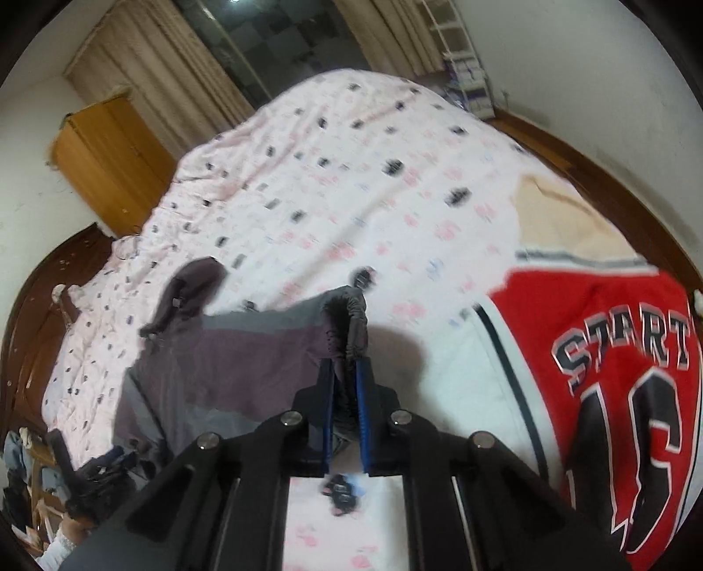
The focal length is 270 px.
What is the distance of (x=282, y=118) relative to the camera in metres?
0.656

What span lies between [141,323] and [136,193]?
1.448 m

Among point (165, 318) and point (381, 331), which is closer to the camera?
point (381, 331)

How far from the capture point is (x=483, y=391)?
132 millimetres

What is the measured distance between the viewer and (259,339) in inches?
10.07

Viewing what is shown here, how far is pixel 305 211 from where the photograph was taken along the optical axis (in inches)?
16.29

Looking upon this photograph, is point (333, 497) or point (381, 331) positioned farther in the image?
point (381, 331)

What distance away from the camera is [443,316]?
0.195m

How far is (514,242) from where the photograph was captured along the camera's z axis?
0.193 metres

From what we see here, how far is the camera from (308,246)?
349mm

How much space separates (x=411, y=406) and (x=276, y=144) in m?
0.734

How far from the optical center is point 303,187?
1.603 feet

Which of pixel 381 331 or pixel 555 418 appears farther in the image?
pixel 381 331

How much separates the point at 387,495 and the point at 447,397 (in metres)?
0.073

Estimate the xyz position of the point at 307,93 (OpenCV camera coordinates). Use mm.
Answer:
(-108, -587, 625)

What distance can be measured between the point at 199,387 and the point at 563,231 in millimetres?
385

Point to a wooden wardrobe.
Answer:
[110,163]

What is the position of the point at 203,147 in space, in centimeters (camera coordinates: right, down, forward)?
(-47.9, -49.9, 72.7)

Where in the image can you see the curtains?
[145,88]
